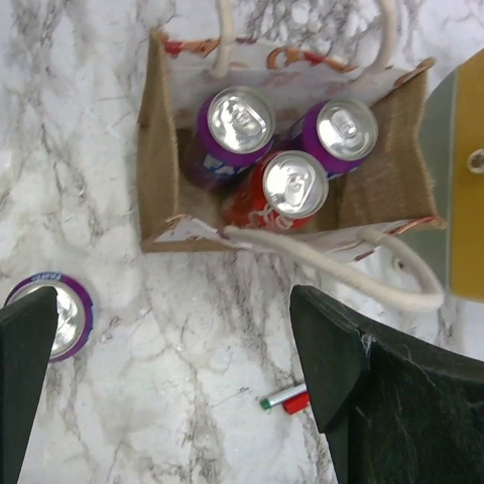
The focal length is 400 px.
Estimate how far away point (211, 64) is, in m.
0.293
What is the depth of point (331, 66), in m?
0.298
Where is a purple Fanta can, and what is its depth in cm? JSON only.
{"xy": [337, 131], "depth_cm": 32.4}
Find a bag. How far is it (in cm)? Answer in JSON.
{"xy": [384, 197], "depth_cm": 33.2}
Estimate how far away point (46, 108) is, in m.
0.397
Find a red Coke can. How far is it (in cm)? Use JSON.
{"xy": [283, 191], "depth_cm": 31.0}
